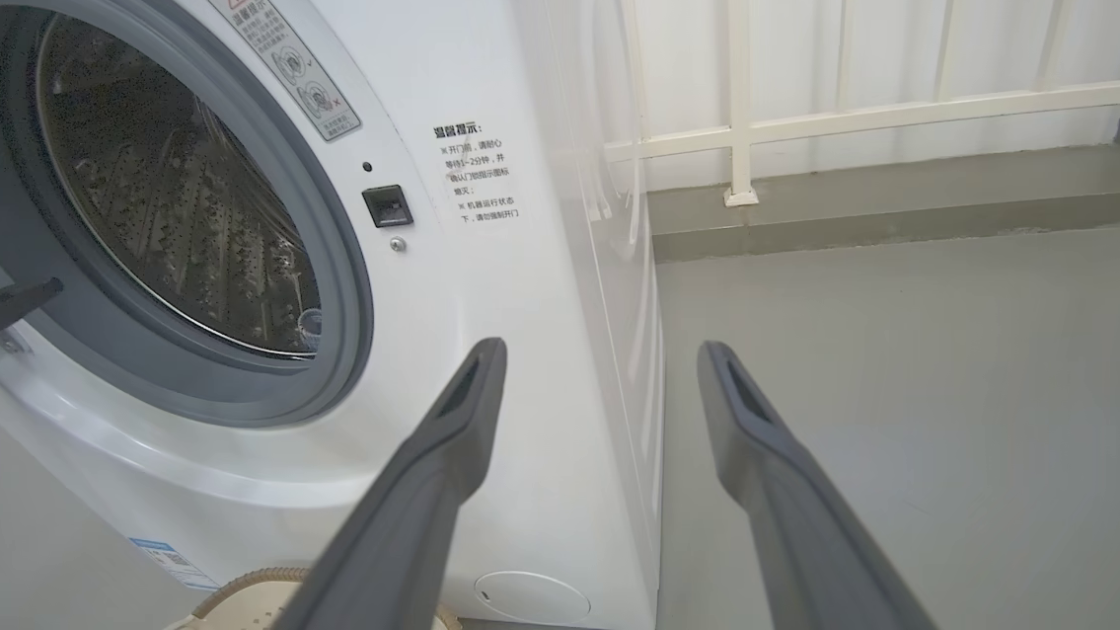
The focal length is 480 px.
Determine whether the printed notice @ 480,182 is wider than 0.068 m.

No.

